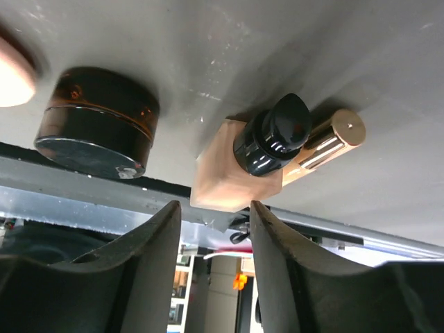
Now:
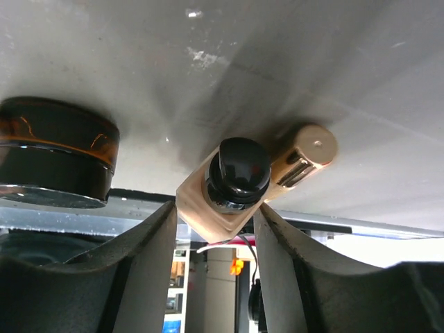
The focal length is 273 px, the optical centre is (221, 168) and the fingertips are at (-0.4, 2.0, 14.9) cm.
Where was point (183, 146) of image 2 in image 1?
[215, 128]
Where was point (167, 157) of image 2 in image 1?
[197, 140]
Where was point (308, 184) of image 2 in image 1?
[325, 179]
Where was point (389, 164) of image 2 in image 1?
[409, 160]
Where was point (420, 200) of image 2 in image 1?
[436, 207]
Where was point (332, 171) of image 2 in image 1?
[352, 165]
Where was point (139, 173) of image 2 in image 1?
[166, 158]
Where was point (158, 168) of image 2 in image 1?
[185, 154]
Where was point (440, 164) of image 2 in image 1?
out of view
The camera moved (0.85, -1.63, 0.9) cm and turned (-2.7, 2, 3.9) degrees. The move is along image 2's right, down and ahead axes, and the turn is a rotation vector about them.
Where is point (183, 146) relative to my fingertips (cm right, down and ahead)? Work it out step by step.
In image 1: (215, 128)
Lens distortion: small
Without the rotation = (215, 128) rotated by (2.7, -2, -3.9) degrees = (202, 116)
Shift in y = 116 - 146 = -30 px
Pixels from centre = 116 - 168 = -52 px
Depth = (focal length * move down - pixels from centre * move ahead) / shift = (273 * (-1.63) - (-52) * 0.9) / (-30) = (-444.99 - (-46.8)) / (-30) = -398.19 / (-30) = 13.3 cm
Right of the camera = (x - centre x) * depth / focal length = (183 - 221) * 13.3 / 273 = -1.9 cm
Down from the camera = (y - centre y) * depth / focal length = (146 - 168) * 13.3 / 273 = -1.1 cm
From the fingertips = (right, down, depth) - fingertips = (-1.9, -1.1, 13.3) - (-0.4, 2.0, 14.9) = (-1.5, -3.1, -1.6) cm
If I closed now, would that point be between the fingertips? no
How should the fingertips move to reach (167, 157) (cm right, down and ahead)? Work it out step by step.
In image 1: (197, 140)
Lens distortion: small
Without the rotation = (197, 140) rotated by (2.7, -2, -3.9) degrees = (185, 129)
Shift in y = 129 - 157 = -28 px
Pixels from centre = 129 - 168 = -39 px
Depth = (focal length * move down - pixels from centre * move ahead) / shift = (273 * (-1.63) - (-39) * 0.9) / (-28) = (-444.99 - (-35.1)) / (-28) = -409.89 / (-28) = 14.6 cm
Right of the camera = (x - centre x) * depth / focal length = (167 - 221) * 14.6 / 273 = -2.9 cm
Down from the camera = (y - centre y) * depth / focal length = (157 - 168) * 14.6 / 273 = -0.6 cm
From the fingertips = (right, down, depth) - fingertips = (-2.9, -0.6, 14.6) - (-0.4, 2.0, 14.9) = (-2.5, -2.6, -0.3) cm
If I closed now, would that point be between the fingertips? no
